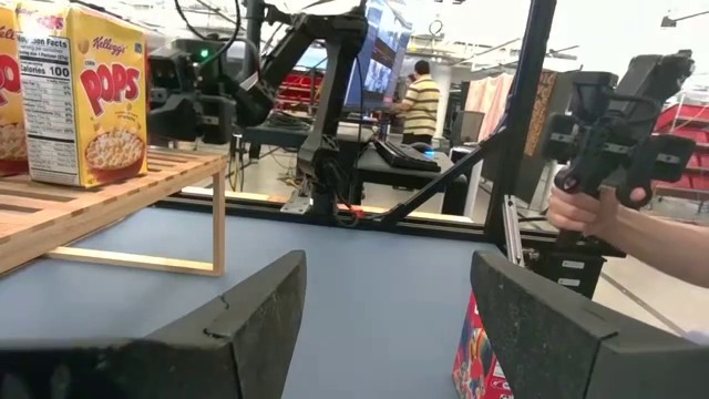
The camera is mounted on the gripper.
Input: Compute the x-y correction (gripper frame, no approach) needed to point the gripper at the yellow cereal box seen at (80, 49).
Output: Left: 19.3 cm / up: 7.1 cm
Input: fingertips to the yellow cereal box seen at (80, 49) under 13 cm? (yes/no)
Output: No
